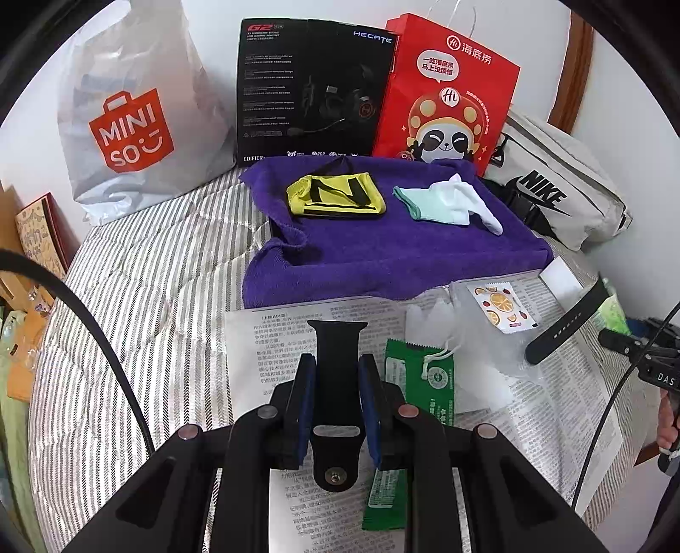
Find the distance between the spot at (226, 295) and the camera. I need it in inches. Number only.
7.8
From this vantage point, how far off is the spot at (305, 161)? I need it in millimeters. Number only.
297
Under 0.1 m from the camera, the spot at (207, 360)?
no
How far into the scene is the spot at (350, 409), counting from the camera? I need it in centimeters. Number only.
10.6
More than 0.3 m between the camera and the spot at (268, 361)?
no
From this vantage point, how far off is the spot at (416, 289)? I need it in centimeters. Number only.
21.0
